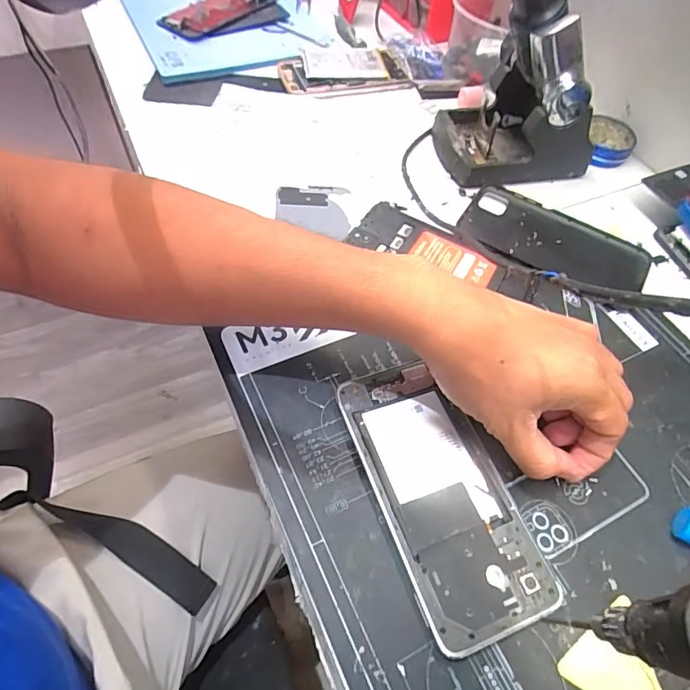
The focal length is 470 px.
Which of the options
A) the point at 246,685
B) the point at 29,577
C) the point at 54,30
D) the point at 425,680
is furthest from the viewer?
the point at 54,30

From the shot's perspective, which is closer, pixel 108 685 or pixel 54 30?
pixel 108 685

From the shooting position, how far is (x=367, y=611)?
247 mm

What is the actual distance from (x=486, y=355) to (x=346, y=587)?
0.482 feet

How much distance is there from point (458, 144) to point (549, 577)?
376 mm

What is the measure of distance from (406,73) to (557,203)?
0.788 ft

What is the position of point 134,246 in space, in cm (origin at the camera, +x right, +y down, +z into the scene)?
(-11.0, -5.1, 24.4)

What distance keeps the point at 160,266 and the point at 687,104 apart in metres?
0.513

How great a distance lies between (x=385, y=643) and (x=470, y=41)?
64.9 centimetres

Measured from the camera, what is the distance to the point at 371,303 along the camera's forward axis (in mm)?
254

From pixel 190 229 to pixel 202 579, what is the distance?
0.323 meters

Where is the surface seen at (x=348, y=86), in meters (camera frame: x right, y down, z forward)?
(0.004, -0.297, 0.536)

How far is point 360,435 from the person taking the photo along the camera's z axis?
29.7 cm

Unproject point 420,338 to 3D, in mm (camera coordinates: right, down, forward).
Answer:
(42, -4, 259)

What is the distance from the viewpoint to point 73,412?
1128 mm

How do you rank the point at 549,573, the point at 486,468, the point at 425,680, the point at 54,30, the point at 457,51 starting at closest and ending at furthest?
the point at 425,680 → the point at 549,573 → the point at 486,468 → the point at 457,51 → the point at 54,30

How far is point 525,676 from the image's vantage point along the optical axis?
0.237m

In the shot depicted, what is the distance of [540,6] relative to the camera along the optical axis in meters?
0.362

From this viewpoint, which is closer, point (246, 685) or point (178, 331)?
point (246, 685)

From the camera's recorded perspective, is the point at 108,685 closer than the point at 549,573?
No

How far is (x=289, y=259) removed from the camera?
0.831 feet

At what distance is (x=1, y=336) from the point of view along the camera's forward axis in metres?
1.222

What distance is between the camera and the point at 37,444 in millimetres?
412
